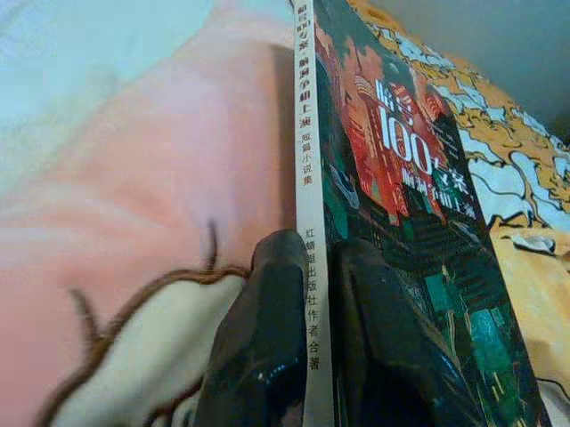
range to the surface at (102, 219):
10.9 cm
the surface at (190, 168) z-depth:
13.3 cm
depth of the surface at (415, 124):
21.3 cm
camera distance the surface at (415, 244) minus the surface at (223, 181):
2.3 cm
